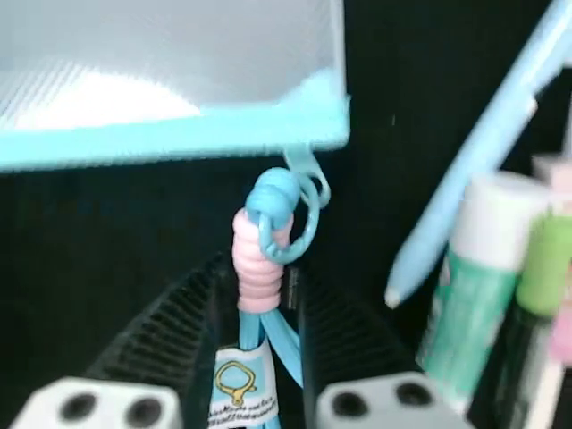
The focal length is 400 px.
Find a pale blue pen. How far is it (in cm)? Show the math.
Location: (483, 152)
Edge pixels: (463, 143), (498, 165)
Span in pixels = √((498 − 463)² + (165 − 143)²) = 41 px
Physical span ≈ 1.2 cm
Depth = focal length × physical span ÷ span in pixels = 400 × 1.2 ÷ 41 = 11.7 cm
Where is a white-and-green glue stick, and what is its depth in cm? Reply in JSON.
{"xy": [487, 269], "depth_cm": 11.2}
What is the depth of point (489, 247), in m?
0.110
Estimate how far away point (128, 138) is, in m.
0.123
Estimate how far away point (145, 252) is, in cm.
13.7
